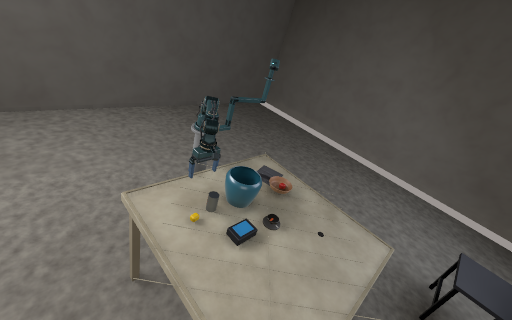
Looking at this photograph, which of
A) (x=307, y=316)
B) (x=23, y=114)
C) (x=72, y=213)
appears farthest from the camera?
(x=23, y=114)

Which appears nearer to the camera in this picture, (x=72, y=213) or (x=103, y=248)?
(x=103, y=248)

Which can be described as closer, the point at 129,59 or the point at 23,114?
the point at 23,114

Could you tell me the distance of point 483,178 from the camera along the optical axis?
3.295 m

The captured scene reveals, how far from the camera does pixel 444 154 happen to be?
354.6 centimetres

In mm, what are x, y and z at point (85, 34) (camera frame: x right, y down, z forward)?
(-2040, -1501, 2810)

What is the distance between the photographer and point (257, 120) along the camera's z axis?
458.0cm

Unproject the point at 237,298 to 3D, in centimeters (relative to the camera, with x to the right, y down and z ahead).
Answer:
(-7.1, 53.4, 90.6)

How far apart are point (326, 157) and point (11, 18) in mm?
4223

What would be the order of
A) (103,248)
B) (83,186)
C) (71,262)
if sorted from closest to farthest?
(71,262) < (103,248) < (83,186)

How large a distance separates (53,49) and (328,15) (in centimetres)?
424.2

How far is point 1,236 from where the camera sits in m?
1.555

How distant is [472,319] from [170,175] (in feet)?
9.986

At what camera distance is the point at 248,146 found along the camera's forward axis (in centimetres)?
356.3

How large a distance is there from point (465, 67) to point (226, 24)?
141.61 inches

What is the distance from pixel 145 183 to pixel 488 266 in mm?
3856

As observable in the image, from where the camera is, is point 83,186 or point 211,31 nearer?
point 83,186

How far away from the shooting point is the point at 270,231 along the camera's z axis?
48.92 inches

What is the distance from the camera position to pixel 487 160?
3231 mm

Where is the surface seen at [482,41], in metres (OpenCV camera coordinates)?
(2.934, -1.535, 3.043)

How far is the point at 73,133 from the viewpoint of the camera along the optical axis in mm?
2692

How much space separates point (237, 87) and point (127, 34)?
2.239m

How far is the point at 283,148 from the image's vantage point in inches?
150.73
